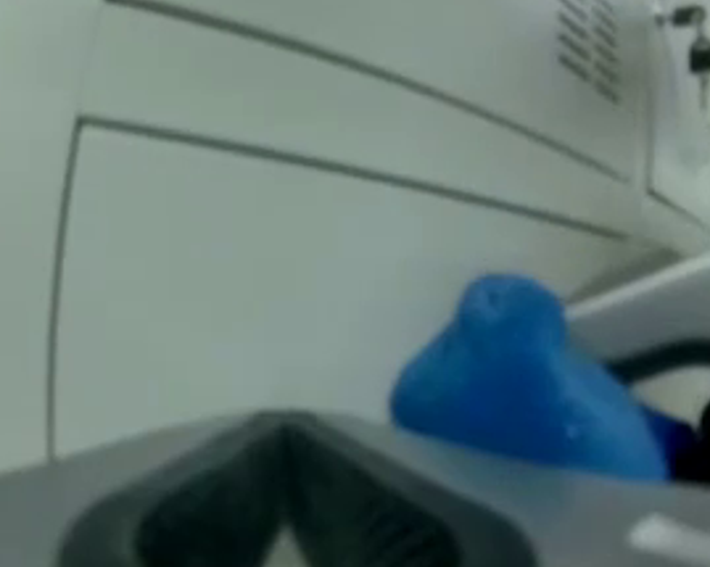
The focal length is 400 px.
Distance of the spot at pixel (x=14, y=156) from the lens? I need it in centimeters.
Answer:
About 6.3 cm
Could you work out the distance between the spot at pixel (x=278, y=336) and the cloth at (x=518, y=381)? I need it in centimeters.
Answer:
About 6.0 cm
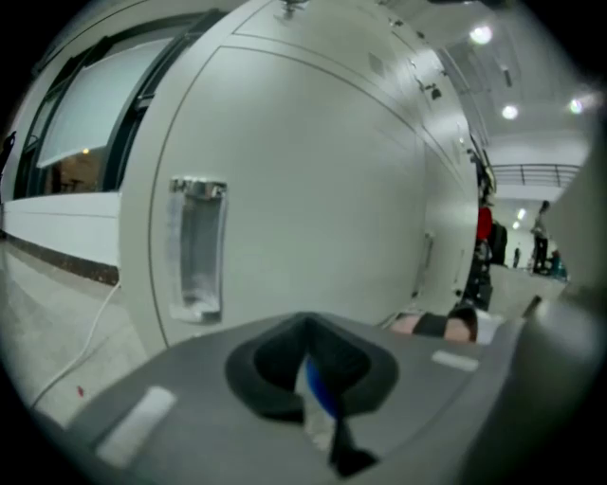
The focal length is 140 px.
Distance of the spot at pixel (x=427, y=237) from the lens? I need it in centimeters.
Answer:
About 18.1 cm
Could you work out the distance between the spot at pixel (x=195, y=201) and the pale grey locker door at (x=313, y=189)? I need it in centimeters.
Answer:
About 8.5 cm
